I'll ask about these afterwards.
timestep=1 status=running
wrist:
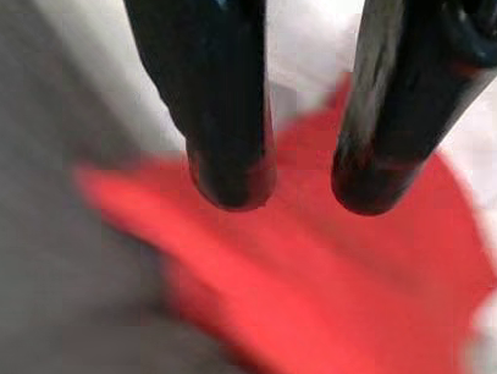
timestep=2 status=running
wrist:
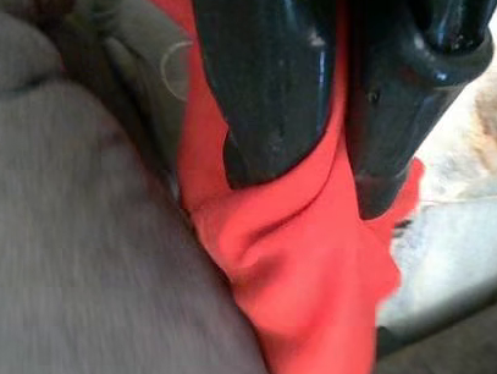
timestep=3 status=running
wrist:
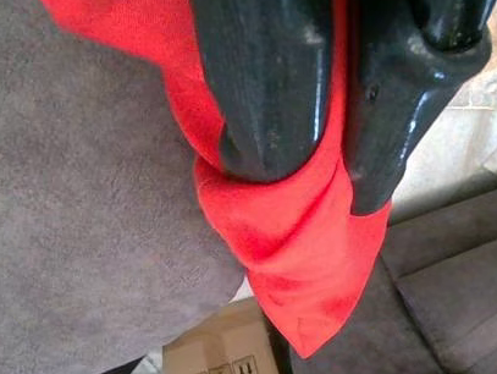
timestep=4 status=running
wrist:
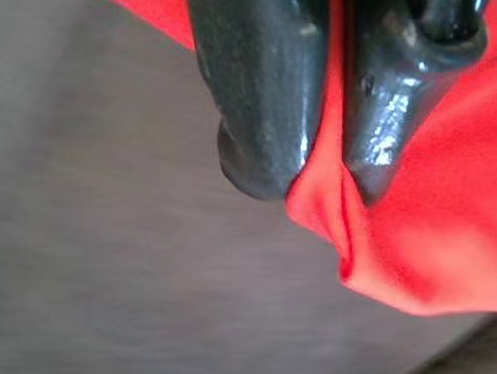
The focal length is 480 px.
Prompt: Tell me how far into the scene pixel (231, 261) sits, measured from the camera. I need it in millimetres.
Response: 374 millimeters, roughly.

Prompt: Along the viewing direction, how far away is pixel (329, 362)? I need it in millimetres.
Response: I'd say 470 millimeters.

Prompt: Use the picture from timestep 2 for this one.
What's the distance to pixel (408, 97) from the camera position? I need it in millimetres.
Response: Roughly 60 millimeters.

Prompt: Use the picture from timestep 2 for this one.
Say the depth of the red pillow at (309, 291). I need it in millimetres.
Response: 106 millimeters or so.

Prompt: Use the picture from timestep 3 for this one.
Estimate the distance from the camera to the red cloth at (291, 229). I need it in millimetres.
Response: Depth: 82 millimeters.

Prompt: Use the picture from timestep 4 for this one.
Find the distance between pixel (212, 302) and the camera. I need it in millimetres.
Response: Close to 393 millimeters.

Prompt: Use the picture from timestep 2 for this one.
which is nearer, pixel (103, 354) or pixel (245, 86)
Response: The closer one is pixel (245, 86).

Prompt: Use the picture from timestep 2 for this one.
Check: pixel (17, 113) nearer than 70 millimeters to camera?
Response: nope

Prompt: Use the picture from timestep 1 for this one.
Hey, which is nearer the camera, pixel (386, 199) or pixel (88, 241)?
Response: Going with pixel (386, 199).

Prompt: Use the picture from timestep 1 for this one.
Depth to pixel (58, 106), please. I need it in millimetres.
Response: 332 millimeters.

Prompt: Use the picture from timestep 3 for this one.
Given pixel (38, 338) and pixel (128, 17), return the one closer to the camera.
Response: That would be pixel (128, 17).

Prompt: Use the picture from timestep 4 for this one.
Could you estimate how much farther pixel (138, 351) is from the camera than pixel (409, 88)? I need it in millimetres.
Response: Depth difference is 358 millimeters.

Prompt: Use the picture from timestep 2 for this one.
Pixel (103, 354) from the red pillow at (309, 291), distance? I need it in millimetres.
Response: Just about 53 millimeters.

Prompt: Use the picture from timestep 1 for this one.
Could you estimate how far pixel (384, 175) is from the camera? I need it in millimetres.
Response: 81 millimeters or so.

